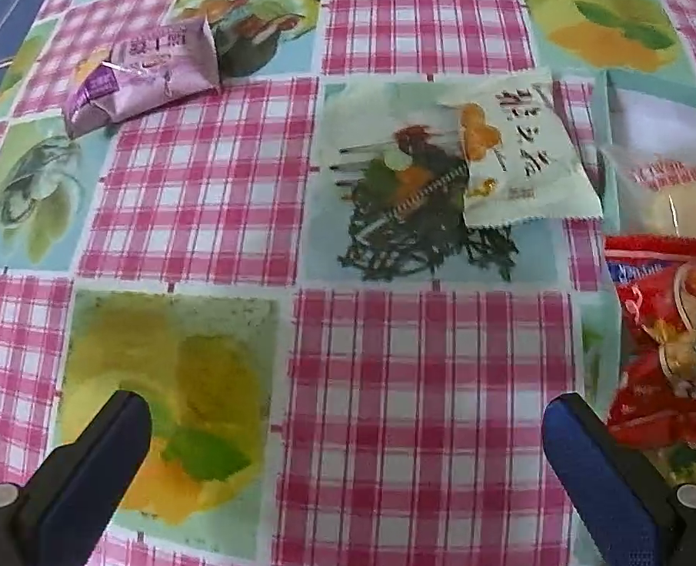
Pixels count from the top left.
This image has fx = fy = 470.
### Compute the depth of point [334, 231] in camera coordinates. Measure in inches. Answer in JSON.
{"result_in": 8.5}

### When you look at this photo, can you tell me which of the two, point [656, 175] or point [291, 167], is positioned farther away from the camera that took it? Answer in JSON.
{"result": "point [291, 167]"}

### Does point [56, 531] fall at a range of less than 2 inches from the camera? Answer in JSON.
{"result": false}

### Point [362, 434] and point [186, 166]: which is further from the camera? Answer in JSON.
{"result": "point [186, 166]"}

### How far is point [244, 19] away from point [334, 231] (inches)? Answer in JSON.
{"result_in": 6.6}

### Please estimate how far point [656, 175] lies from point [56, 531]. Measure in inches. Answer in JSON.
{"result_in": 8.4}

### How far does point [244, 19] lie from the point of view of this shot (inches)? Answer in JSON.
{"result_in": 10.6}

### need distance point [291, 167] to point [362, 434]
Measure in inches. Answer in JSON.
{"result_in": 5.2}

